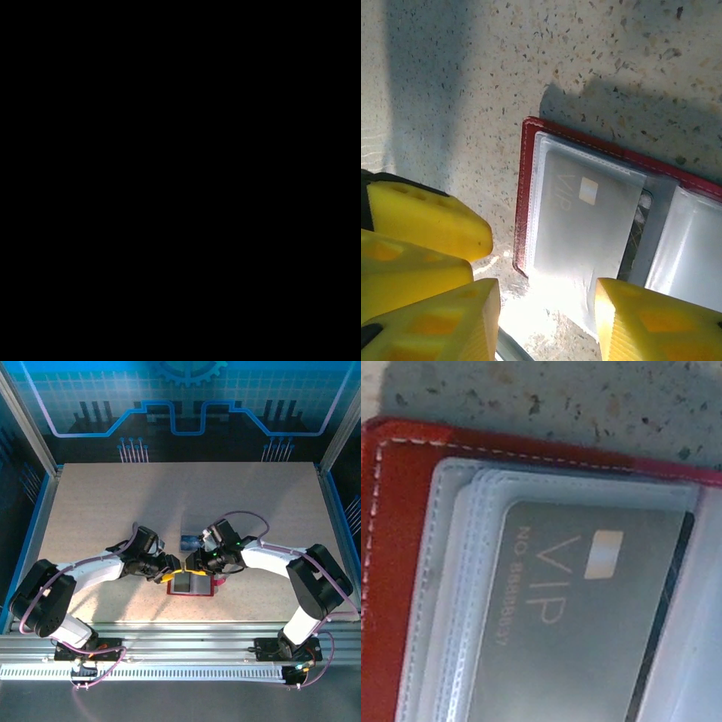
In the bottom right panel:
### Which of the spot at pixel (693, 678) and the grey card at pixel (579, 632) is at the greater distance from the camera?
The spot at pixel (693, 678).

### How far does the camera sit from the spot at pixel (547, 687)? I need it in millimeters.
126 millimeters.

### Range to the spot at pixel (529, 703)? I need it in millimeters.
124 millimeters.

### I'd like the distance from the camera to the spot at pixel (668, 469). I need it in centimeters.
13.7 centimeters.

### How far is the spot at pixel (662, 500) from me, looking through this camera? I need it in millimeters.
126 millimeters.

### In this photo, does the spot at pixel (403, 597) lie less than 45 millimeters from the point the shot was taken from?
No.

